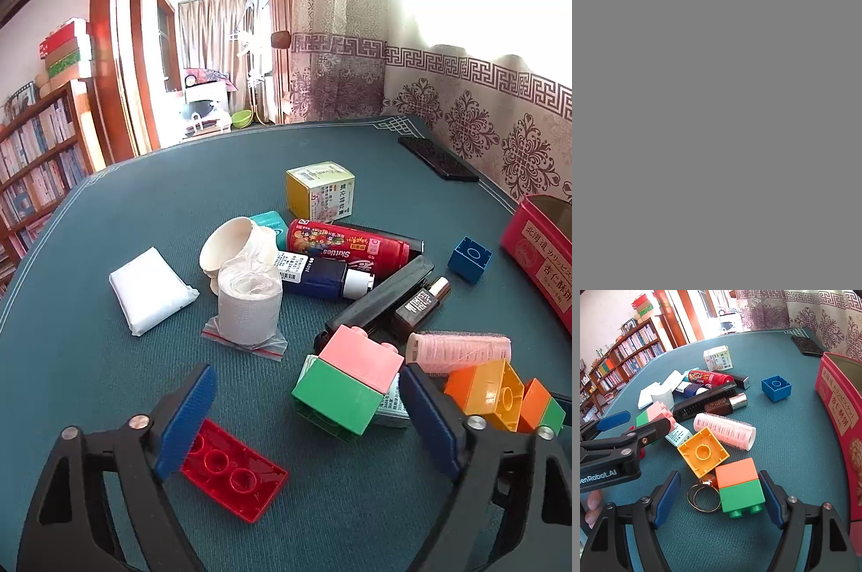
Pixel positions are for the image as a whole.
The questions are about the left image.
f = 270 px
Q: Farther one, the green table mat near (x=89, y=247) or the pink-and-green block near (x=349, y=379)?
A: The green table mat.
Q: Farther one, point (x=166, y=387) or point (x=340, y=263)?
A: Point (x=340, y=263).
Q: Farther one, point (x=314, y=95) or the red brick near (x=234, y=476)?
A: Point (x=314, y=95).
Q: Farther one, point (x=238, y=264) or point (x=223, y=490)?
A: Point (x=238, y=264).
Q: Farther one, point (x=331, y=505) or point (x=414, y=311)?
A: Point (x=414, y=311).
Q: The green table mat near (x=89, y=247) from the pink-and-green block near (x=349, y=379), distance, in centimetres?
A: 32.9 cm.
Q: For the log: distance between point (x=331, y=505) and the red brick near (x=234, y=476), in centimetres?
A: 5.2 cm.
